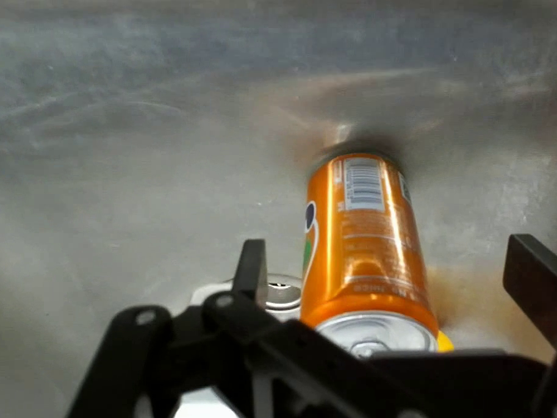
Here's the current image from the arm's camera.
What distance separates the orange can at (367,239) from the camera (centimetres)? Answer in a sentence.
In this image, the depth of the orange can at (367,239) is roughly 18.0 centimetres.
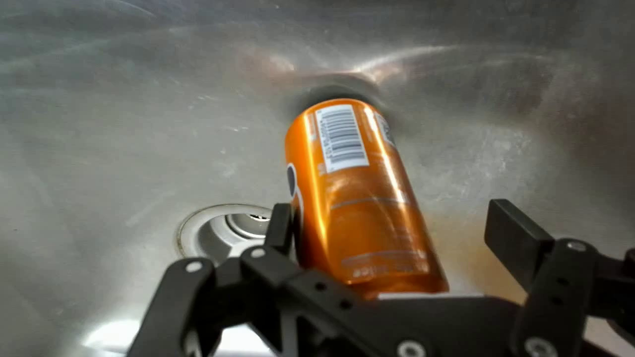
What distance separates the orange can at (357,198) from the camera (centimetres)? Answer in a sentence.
In this image, the depth of the orange can at (357,198) is roughly 13.9 centimetres.
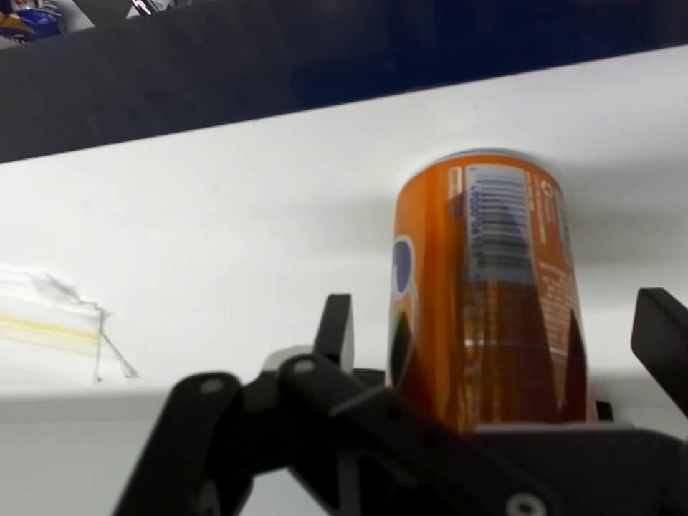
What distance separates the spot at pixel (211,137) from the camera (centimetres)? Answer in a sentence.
In this image, the depth of the spot at pixel (211,137) is roughly 16.7 centimetres.
